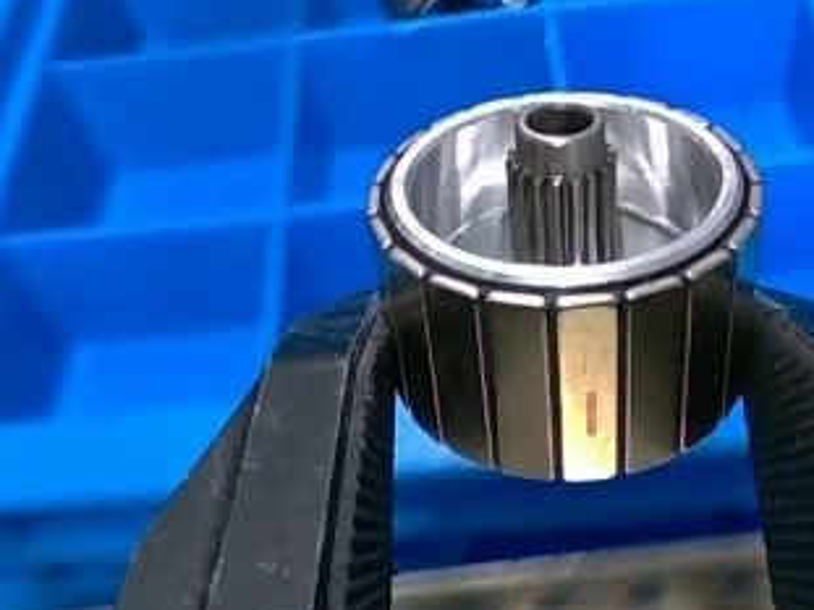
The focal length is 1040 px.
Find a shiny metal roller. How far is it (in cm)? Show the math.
Position in the image: (569, 234)
Edge pixels: (565, 95), (565, 477)
Apparent size = 477 − 95 = 382 px
Physical size ≈ 3.6 cm
Depth = focal length × physical size ÷ apparent size = 1040 × 3.6 ÷ 382 = 9.8 cm
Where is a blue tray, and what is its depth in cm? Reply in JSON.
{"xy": [160, 98], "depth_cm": 21.8}
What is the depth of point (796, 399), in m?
0.08
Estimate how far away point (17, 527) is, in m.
0.14
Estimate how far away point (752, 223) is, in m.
0.09
